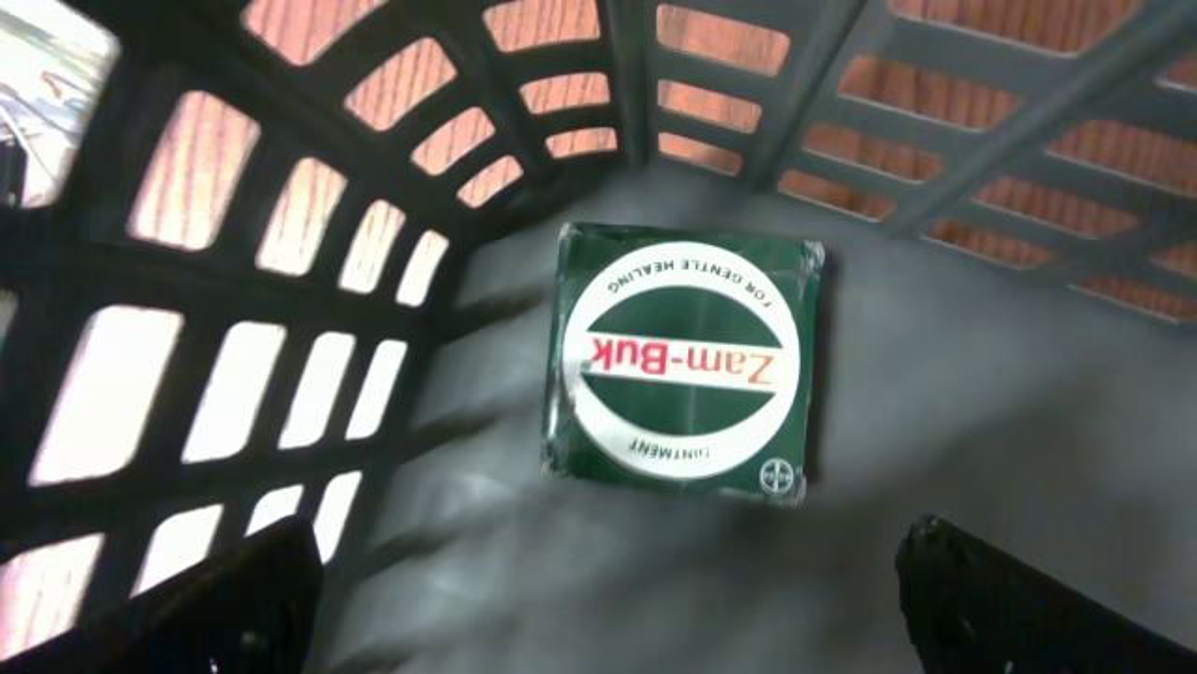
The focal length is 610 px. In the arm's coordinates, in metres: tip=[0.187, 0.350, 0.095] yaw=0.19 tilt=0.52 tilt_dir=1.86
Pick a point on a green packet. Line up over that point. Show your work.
Green packet: pixel (683, 309)
Where the gripper would land: (611, 488)
Gap right in the image: about 0.018 m
Gap up in the image: about 0.044 m
Image right, in the arm's axes = (cos(yaw), sin(yaw)) = (cos(0.19), sin(0.19)) = (0.982, 0.189)
Image up, in the arm's axes = (-sin(yaw), cos(yaw)) = (-0.189, 0.982)
Move = gap right * image right + gap up * image up = 0.018 * (0.982, 0.189) + 0.044 * (-0.189, 0.982) = (0.009, 0.047) m
New position = tip + move = (0.187, 0.350) + (0.009, 0.047) = (0.196, 0.397) m
Distance to move = sqrt(0.009^2 + 0.047^2) = 0.048 m
Already lined up (within 0.02 m)? 0.048 >= 0.02, so no
